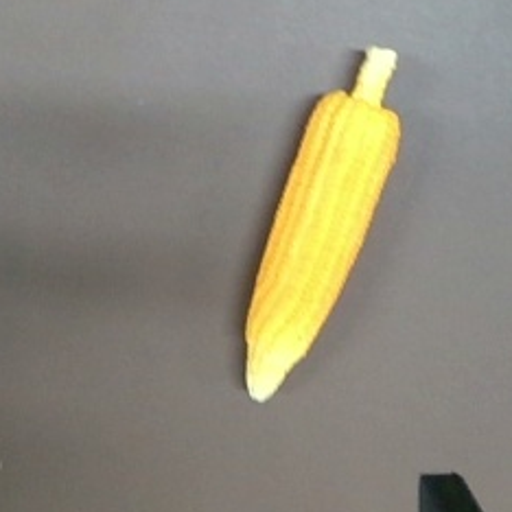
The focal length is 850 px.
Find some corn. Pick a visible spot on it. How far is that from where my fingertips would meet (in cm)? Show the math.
Where the fingertips would meet: pixel (172, 486), depth ~ 16.4 cm
Corn: pixel (327, 224), depth ~ 45.3 cm
Forward = object depth - fingertip depth = 45.3 - 16.4 = 28.9 cm
Right of the fingertips ~ 6.3 cm
Down from the fingertips ~ -3.5 cm
Total distance = sqrt(forward**2 + right**2 + down**2) = sqrt(28.9**2 + 6.3**2 + (-3.5)**2) = 29.8 cm
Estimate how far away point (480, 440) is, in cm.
50.9
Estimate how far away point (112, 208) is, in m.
0.50
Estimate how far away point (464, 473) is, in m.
0.51
